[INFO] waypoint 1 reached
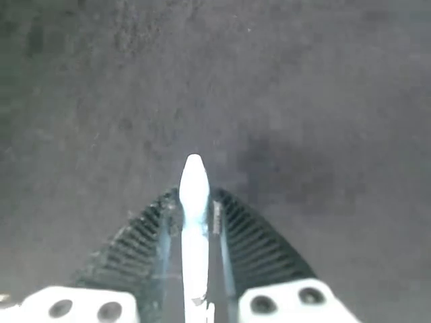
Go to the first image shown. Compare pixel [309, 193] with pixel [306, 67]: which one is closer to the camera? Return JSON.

{"estimate": "pixel [306, 67]"}

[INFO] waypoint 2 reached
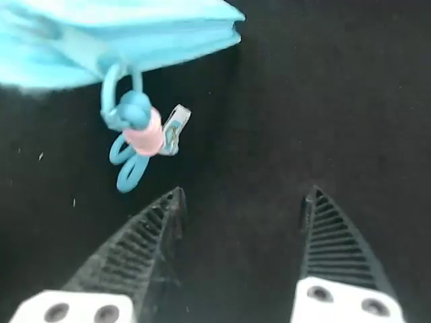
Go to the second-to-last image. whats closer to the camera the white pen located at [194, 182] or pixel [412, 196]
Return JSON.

{"estimate": "white pen located at [194, 182]"}

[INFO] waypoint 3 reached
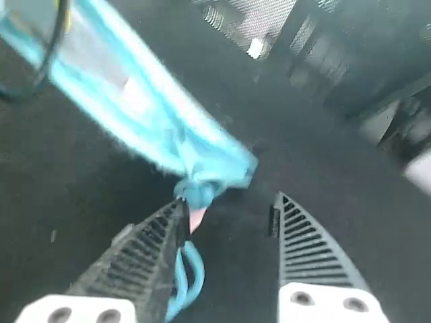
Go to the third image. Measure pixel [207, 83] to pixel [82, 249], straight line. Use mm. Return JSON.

{"estimate_mm": 251}

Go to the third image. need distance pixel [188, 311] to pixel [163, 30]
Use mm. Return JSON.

{"estimate_mm": 361}

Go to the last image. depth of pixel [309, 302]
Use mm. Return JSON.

{"estimate_mm": 77}

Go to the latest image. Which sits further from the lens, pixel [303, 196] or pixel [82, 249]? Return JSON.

{"estimate": "pixel [303, 196]"}

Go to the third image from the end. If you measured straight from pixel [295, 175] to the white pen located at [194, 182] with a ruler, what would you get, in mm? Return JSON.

{"estimate_mm": 53}

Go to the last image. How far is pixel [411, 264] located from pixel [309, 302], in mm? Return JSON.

{"estimate_mm": 319}

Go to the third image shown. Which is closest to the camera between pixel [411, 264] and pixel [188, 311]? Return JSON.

{"estimate": "pixel [188, 311]"}

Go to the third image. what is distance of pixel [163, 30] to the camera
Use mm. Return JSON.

{"estimate_mm": 429}

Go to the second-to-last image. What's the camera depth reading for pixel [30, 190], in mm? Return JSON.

{"estimate_mm": 212}

